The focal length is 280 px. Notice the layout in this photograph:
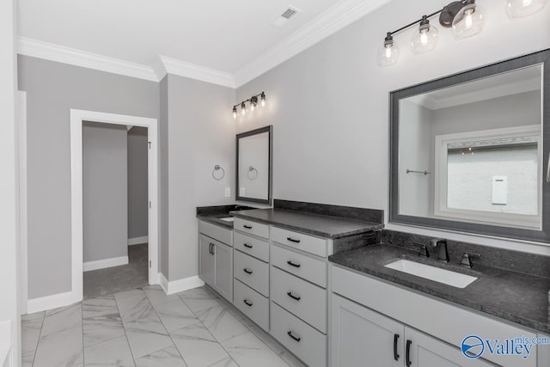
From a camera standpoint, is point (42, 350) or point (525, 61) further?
point (42, 350)

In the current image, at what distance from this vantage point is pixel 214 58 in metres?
3.19

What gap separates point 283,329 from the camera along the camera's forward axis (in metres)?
2.08

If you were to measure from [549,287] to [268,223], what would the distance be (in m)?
1.61

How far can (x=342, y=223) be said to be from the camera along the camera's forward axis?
6.93ft

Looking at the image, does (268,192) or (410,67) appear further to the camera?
(268,192)

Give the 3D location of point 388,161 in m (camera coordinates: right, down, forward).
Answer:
(0.81, -0.16, 2.01)

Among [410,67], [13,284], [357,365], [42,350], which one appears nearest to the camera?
[13,284]

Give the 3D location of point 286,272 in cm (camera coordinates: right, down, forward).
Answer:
(8, 65, 205)

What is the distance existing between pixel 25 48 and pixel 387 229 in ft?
12.3

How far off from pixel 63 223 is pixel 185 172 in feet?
4.47

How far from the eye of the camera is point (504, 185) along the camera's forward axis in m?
1.48

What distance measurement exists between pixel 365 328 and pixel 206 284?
237 cm

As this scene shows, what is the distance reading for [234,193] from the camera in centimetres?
383

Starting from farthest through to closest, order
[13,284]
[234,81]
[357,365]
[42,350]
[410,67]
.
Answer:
[234,81]
[42,350]
[410,67]
[357,365]
[13,284]

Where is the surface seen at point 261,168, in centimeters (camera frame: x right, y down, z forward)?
(-16, -17, 332)

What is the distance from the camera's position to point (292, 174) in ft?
9.46

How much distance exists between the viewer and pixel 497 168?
151 centimetres

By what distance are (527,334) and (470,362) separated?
9.8 inches

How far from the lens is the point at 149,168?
353 cm

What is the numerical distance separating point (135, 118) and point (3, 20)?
92.2 inches

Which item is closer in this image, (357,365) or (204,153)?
(357,365)

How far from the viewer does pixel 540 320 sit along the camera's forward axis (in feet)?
3.08
